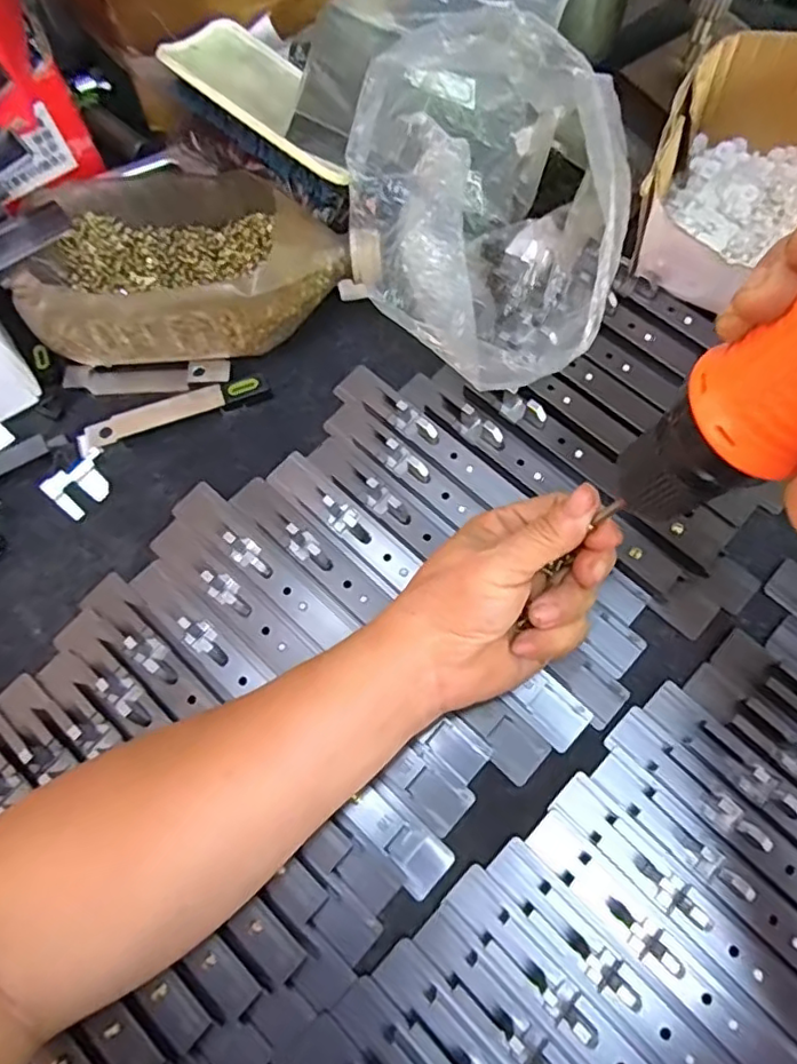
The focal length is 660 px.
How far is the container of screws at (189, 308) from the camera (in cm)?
39.8
